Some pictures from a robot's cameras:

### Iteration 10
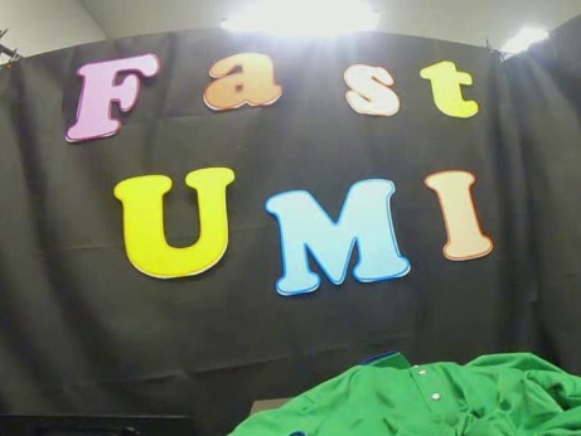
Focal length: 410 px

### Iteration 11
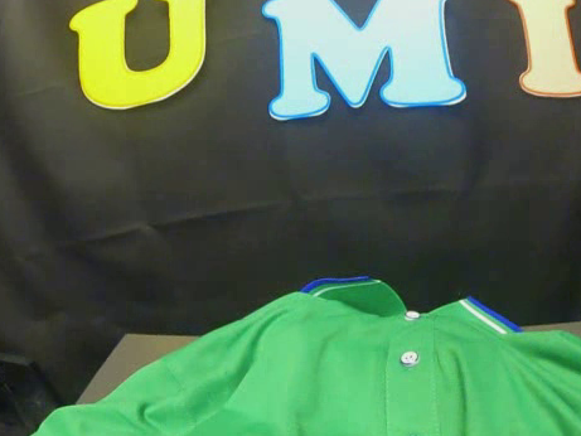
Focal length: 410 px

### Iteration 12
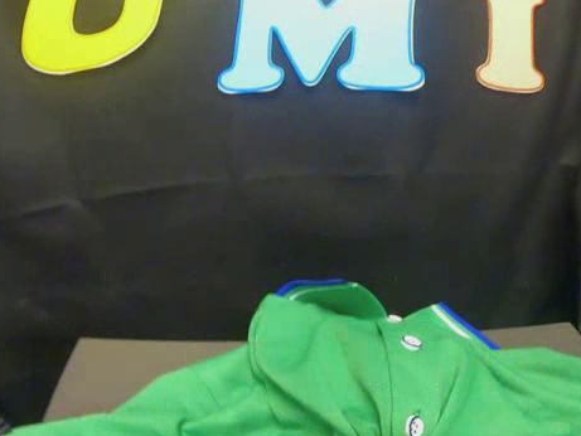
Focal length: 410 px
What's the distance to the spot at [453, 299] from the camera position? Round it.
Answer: 33 inches.
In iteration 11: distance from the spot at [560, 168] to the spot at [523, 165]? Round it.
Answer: Somewhere around 3 inches.
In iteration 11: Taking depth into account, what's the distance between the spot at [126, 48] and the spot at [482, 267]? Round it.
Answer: 35 inches
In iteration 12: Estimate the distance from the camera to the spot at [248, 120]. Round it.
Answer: 28 inches, roughly.
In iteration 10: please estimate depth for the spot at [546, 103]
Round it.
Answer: Maybe 43 inches.
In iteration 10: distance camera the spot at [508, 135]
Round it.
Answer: Roughly 46 inches.
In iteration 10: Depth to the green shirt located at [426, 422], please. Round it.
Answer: The depth is 12 inches.
